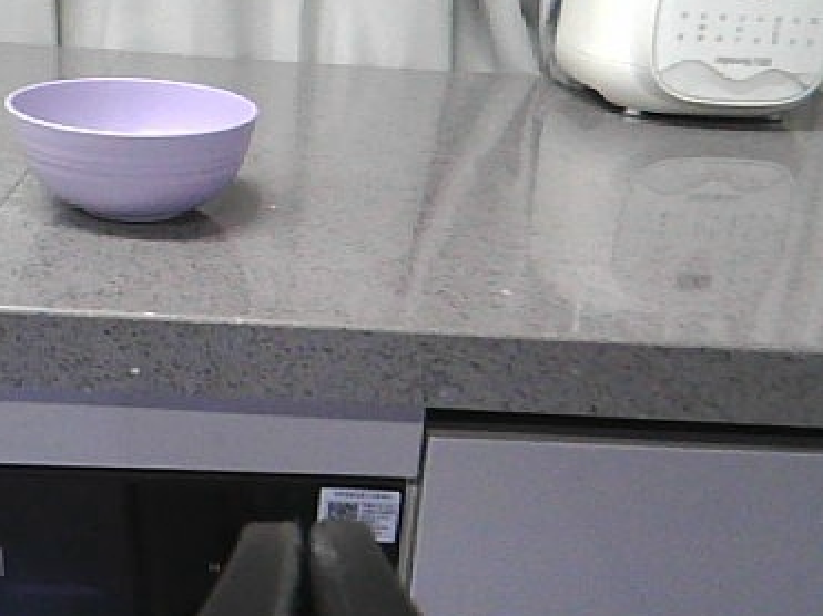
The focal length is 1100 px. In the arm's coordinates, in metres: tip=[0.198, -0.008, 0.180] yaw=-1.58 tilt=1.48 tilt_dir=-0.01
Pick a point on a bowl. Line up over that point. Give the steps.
Bowl: pixel (140, 151)
Where the gripper would land: below the picture
Gap right in the picture ~ -0.072 m
Gap up in the picture ~ 0.424 m
Picture right, in the arm's axes = (cos(yaw), sin(yaw)) = (cos(-1.58), sin(-1.58)) = (-0.009, -1.000)
Picture up, in the arm's axes = (-sin(yaw), cos(yaw)) = (1.000, -0.009)
Move = gap right * picture right + gap up * picture up = -0.072 * (-0.009, -1.000) + 0.424 * (1.000, -0.009) = (0.425, 0.068) m
New position = tip + move = (0.198, -0.008) + (0.425, 0.068) = (0.623, 0.060) m
Distance to move = sqrt(0.425**2 + 0.068**2) = 0.430 m
Lined up to begin with (within 0.02 m)? 0.430 >= 0.02, so no
